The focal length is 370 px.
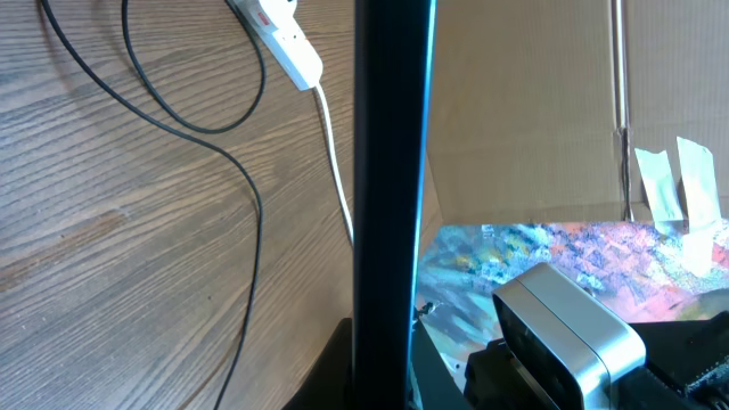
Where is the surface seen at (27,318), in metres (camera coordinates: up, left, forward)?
(-0.090, 0.270, 0.294)

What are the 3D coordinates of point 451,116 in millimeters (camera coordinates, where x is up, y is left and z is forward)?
(222, -215, 926)

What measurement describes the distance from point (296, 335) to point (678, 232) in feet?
2.859

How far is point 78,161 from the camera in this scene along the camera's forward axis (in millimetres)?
329

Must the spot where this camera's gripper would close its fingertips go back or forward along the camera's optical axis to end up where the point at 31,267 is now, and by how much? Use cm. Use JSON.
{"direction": "forward", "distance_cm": 20.2}

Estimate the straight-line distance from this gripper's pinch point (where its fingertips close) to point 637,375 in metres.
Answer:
0.079

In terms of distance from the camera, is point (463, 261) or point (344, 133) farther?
point (463, 261)

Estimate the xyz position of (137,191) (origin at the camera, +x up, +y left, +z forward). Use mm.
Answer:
(14, 229, 369)

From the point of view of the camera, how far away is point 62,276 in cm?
31.4

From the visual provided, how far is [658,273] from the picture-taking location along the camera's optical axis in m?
0.892

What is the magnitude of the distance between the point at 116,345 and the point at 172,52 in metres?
0.310

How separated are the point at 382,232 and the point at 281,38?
0.535 m

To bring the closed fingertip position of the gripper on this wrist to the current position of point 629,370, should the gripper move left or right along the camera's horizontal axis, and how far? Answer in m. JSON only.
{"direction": "right", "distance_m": 0.075}

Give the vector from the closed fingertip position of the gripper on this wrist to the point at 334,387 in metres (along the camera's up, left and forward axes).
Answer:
(0.003, 0.004, -0.034)

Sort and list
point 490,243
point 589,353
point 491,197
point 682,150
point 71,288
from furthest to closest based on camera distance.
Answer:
point 490,243
point 491,197
point 682,150
point 71,288
point 589,353

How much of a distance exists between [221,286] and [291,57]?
332 mm

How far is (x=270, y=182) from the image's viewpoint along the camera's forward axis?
0.522 meters

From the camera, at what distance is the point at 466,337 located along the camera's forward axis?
1249 millimetres

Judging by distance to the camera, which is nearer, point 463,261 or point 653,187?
point 653,187

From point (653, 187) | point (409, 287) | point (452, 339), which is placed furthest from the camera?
point (452, 339)

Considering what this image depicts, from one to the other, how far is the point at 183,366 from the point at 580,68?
2.876ft

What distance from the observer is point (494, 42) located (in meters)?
0.817

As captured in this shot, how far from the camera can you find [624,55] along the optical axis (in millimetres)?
727

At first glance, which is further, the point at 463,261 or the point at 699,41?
the point at 463,261

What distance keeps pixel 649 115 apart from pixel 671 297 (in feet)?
1.540

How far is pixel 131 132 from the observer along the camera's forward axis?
0.369 metres

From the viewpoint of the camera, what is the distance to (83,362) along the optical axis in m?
0.323
